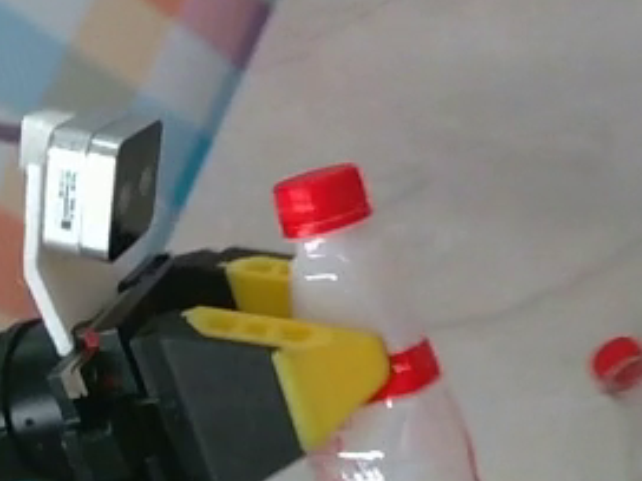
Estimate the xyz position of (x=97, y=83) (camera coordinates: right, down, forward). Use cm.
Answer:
(-22.5, -15.9, 93.5)

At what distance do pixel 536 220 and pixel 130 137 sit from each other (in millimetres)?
387

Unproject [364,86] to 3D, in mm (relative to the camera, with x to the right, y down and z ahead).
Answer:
(39, -137, 820)

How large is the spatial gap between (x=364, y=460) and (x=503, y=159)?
0.41m

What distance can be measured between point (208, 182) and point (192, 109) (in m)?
0.12

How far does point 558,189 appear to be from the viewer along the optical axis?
0.62 metres

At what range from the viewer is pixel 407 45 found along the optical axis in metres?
0.80

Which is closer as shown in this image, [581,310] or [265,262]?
[265,262]

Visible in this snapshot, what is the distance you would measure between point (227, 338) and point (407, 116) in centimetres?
50.8

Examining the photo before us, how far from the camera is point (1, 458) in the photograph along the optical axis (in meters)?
0.31

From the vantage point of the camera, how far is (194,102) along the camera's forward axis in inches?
39.78

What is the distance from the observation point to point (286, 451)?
0.29 metres

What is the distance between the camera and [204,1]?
3.312 feet

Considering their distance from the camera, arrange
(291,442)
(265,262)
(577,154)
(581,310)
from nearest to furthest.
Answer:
(291,442), (265,262), (581,310), (577,154)

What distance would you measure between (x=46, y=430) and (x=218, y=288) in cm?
7.6

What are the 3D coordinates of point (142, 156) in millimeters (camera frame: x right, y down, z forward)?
(-59, -28, 308)

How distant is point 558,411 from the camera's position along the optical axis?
54.8cm

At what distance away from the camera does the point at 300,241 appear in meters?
0.30

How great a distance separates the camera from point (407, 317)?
302 mm

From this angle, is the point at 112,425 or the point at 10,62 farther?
the point at 10,62

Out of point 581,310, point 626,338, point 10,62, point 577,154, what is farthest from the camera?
point 10,62

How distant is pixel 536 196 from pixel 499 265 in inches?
2.11

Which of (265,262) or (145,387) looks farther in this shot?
(265,262)
